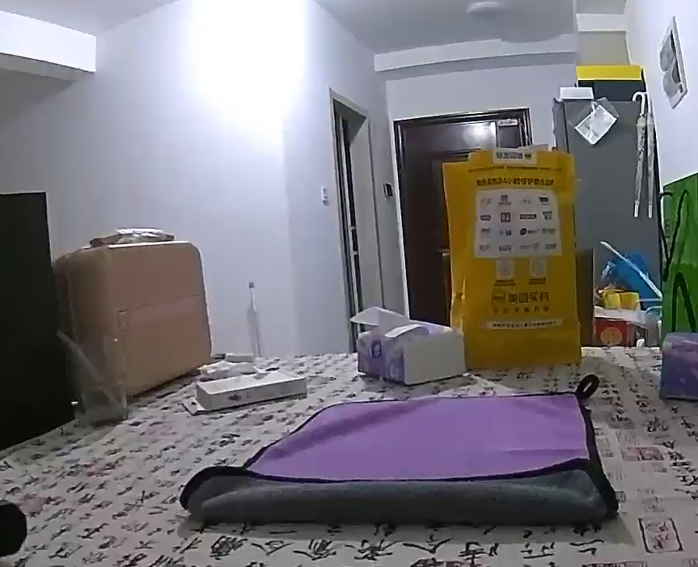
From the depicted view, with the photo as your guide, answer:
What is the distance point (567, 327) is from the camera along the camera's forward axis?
79.9 centimetres

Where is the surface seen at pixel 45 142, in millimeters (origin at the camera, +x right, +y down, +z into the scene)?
(-2073, -1075, 3726)

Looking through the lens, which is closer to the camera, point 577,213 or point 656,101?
point 656,101

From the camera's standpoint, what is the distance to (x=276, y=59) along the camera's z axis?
323.0 centimetres

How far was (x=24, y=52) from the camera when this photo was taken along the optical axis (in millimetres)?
3041

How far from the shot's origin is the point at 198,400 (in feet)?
2.467

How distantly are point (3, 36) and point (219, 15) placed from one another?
1282mm

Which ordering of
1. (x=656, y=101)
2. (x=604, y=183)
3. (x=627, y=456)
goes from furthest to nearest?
(x=604, y=183)
(x=656, y=101)
(x=627, y=456)

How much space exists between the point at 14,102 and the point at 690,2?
4.056 metres

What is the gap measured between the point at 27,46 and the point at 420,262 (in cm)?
354.9

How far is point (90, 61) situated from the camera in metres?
3.593

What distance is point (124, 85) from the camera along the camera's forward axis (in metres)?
3.521

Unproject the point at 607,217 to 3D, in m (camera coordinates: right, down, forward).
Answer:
(1.403, -0.420, 3.110)

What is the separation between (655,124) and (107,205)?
10.544ft

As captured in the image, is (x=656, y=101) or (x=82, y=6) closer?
(x=656, y=101)

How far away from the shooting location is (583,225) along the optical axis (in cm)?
317.2

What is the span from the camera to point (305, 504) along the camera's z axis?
0.369m

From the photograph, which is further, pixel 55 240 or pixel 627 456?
pixel 55 240

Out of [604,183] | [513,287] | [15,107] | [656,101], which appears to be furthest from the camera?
[15,107]

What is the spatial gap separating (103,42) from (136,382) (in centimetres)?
354.9

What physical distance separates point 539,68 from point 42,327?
483.5 centimetres

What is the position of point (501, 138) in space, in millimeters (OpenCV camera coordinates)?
(1250, -1268, 4904)

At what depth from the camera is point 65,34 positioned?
11.028ft
